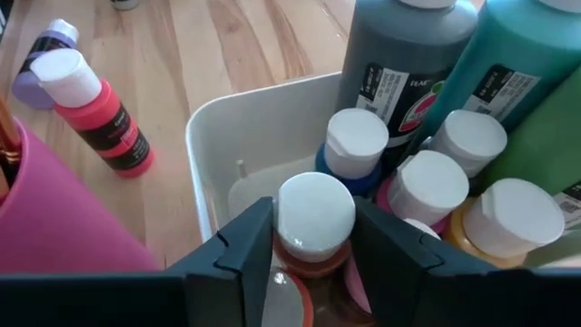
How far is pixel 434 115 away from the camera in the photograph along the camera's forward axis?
0.534ft

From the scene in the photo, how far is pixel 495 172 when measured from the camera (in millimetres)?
140

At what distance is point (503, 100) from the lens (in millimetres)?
132

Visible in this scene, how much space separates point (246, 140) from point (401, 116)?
100 millimetres

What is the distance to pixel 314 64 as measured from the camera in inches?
12.15

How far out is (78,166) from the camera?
24.0 cm

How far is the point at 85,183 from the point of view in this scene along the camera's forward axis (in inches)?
9.11

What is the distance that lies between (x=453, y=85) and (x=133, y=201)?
8.84 inches

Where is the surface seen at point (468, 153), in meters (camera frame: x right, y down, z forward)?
(0.078, -0.003, 0.129)

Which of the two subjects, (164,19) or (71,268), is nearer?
(71,268)

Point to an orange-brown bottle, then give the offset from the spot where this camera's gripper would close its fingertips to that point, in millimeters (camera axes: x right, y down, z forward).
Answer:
[315, 211], offset (-2, -2, -13)

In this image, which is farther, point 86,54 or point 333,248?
point 86,54

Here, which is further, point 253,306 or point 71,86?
point 71,86

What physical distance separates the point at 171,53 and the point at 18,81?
0.133m

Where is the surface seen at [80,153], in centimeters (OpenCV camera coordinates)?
(-17.6, -0.7, 24.7)

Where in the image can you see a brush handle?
(7, 136)

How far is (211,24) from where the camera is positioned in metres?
0.346

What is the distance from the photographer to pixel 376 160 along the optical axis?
133 mm

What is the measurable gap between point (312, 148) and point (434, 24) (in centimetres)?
13.2
